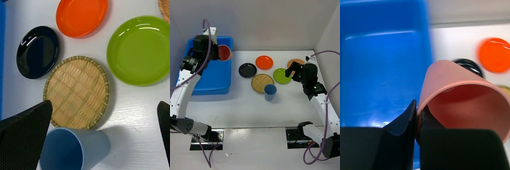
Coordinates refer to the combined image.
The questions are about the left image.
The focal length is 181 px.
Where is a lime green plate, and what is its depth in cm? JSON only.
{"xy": [143, 49], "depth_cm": 37.8}
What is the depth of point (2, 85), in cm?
53.9
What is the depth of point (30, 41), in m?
0.509
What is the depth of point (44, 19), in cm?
51.9
